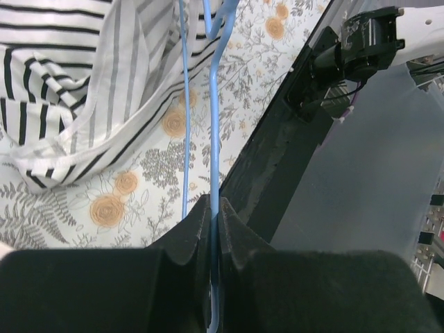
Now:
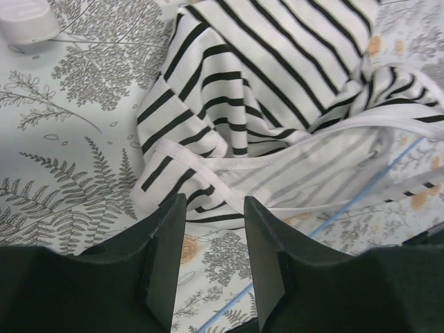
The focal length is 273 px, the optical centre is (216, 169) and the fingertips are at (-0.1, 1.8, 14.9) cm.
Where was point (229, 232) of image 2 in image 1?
[147, 150]
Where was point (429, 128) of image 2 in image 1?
out of view
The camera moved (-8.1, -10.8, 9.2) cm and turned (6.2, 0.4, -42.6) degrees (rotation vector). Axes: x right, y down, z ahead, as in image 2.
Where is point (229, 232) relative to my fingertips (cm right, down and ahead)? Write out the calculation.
Match in image 1: (147, 150)
Lens distortion: small
Without the rotation = (147, 150) rotated by (-6.2, -0.4, 42.6) degrees = (166, 135)
Shift in y = 135 - 232 = -97 px
Pixels from centre = 135 - 169 = -34 px
Depth = (focal length * move down - pixels from centre * move ahead) / shift = (273 * (-10.8) - (-34) * 9.2) / (-97) = (-2948.4 - (-312.8)) / (-97) = -2635.6 / (-97) = 27.2 cm
Right of the camera = (x - centre x) * depth / focal length = (229 - 216) * 27.2 / 273 = 1.3 cm
Down from the camera = (y - centre y) * depth / focal length = (232 - 169) * 27.2 / 273 = 6.3 cm
From the fingertips = (right, down, depth) - fingertips = (1.3, 6.3, 27.2) - (-0.1, 1.8, 14.9) = (1.4, 4.5, 12.3) cm
Between the fingers? no
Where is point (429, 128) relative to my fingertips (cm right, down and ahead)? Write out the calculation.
Match in image 1: out of view, so can't triangulate
Depth ~ 21.5 cm
Right of the camera ~ 17.1 cm
Down from the camera ~ -3.2 cm
From the fingertips = (right, down, depth) - fingertips = (17.1, -3.2, 21.5) - (-0.1, 1.8, 14.9) = (17.2, -5.0, 6.6) cm
Between the fingers? no
